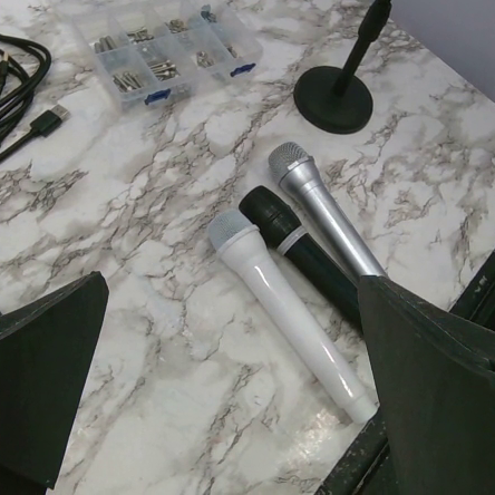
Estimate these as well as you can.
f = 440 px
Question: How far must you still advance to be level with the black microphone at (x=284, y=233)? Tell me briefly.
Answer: Estimated 19.9 centimetres.

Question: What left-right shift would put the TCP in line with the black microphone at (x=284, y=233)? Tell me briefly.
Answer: Roughly 3.7 centimetres to the right for the black microphone at (x=284, y=233).

